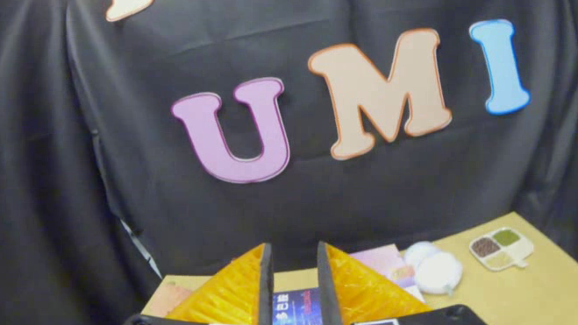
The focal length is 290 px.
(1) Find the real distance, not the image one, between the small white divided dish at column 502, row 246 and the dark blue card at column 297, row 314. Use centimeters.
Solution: 55.6
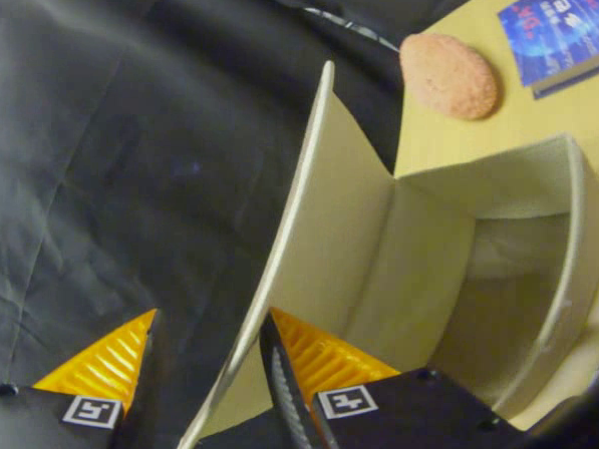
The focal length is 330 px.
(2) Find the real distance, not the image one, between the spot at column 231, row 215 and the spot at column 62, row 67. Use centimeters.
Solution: 52.7
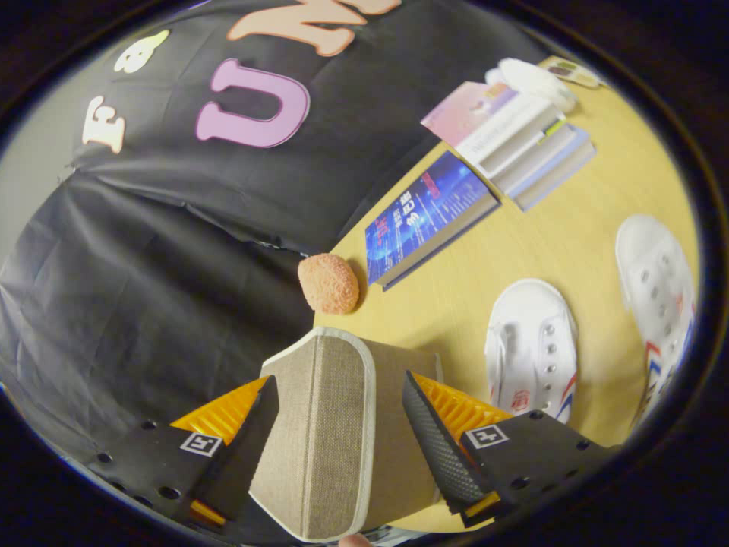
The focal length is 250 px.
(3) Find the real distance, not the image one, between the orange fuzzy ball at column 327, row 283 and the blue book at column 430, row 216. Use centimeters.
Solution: 24.3
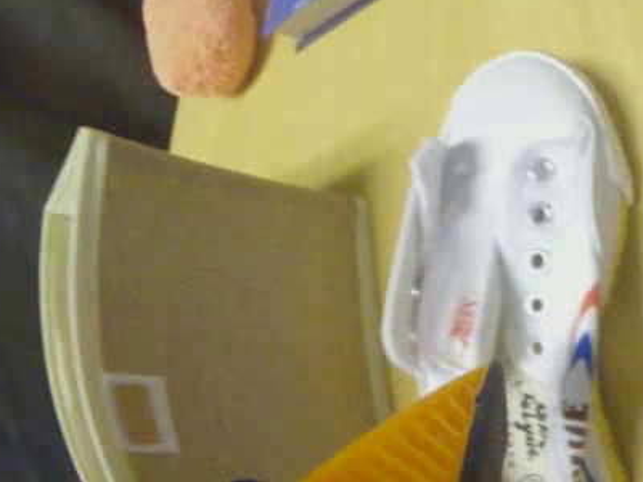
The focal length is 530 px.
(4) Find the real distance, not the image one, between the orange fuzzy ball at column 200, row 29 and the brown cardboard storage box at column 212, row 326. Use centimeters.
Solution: 33.9
